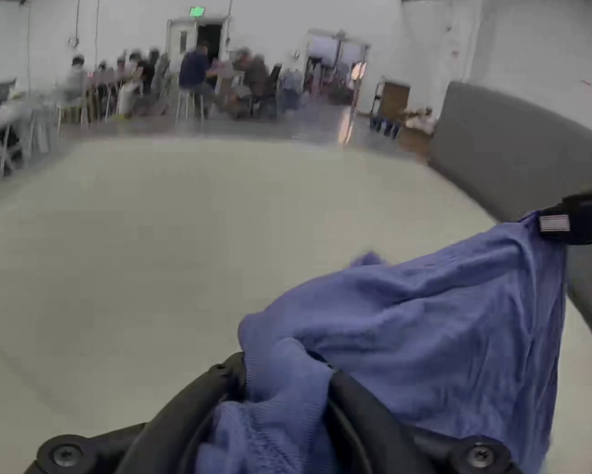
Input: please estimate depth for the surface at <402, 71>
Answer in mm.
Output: 6081 mm.
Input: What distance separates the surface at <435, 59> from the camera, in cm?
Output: 585.9 cm.
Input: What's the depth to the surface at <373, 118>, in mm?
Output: 5197 mm.
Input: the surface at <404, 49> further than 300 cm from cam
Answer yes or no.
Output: Yes.
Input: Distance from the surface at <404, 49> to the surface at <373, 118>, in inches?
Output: 119.1 in.
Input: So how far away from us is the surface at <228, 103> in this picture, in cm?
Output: 357.6 cm.
